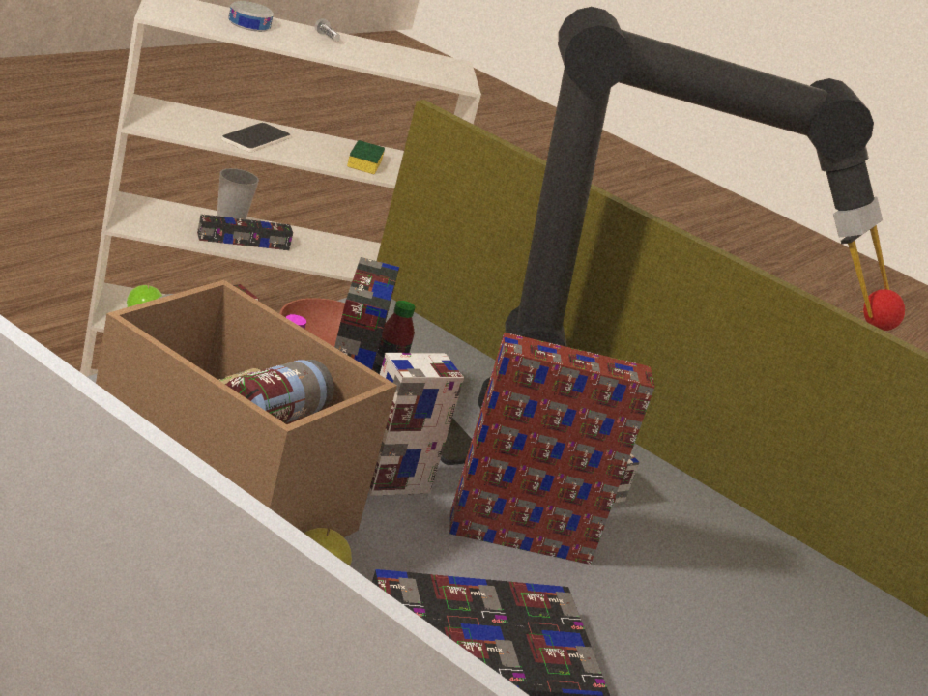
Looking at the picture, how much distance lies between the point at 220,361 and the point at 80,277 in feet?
7.870

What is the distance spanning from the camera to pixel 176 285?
4.300 meters

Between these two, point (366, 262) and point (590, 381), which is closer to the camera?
point (590, 381)

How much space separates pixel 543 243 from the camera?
209.6cm

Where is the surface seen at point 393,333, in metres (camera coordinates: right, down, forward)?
(-0.105, -0.021, 2.170)

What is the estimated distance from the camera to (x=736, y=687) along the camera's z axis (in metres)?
1.786

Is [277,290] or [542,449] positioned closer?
[542,449]

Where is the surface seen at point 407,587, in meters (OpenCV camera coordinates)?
(-0.067, 0.284, 1.726)

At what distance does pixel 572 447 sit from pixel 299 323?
1.546 feet

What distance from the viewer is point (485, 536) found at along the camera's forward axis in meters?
1.921

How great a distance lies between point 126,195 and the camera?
3.120 m

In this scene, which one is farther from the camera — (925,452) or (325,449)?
(925,452)

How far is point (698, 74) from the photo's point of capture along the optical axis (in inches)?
79.19

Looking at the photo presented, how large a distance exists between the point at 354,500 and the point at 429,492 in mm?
188

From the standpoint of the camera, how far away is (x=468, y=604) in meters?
1.726

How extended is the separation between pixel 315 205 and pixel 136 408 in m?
3.383

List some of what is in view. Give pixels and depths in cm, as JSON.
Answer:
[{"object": "box", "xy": [416, 421], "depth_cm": 191.7}]

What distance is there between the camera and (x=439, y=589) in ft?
5.703
